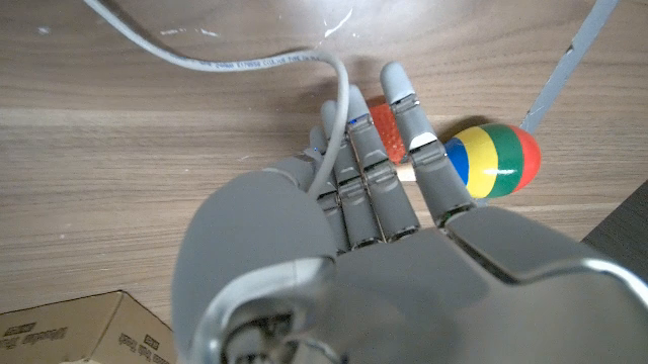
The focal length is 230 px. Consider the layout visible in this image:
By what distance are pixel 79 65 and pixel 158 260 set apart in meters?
0.185

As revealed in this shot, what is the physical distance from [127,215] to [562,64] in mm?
397

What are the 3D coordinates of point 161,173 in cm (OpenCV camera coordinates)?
(-13.5, -1.1, 19.3)

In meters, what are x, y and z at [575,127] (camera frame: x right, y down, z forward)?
(0.251, -0.054, 0.220)

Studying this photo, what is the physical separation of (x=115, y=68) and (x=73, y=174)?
99mm

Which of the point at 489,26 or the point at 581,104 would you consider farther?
the point at 581,104

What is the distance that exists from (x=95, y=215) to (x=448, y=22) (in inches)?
12.88

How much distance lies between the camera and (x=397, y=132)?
0.158 metres

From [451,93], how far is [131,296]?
408 millimetres

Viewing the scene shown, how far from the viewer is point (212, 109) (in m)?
0.169

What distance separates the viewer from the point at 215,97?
0.538 feet

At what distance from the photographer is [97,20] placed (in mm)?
132

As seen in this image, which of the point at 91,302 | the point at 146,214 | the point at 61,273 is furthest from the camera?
the point at 91,302

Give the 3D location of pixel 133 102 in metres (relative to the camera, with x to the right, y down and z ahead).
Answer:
(-0.131, -0.055, 0.159)

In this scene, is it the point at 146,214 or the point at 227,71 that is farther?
the point at 146,214

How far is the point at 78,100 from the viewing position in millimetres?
154

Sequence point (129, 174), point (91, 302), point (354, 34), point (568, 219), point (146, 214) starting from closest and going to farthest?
point (354, 34) → point (129, 174) → point (146, 214) → point (91, 302) → point (568, 219)

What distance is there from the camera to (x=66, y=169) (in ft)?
0.591

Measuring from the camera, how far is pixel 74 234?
217 millimetres

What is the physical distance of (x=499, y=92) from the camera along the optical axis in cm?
18.9

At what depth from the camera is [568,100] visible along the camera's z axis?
0.664 ft

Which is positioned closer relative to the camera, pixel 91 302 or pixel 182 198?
pixel 182 198

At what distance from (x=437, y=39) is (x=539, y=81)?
10.4cm
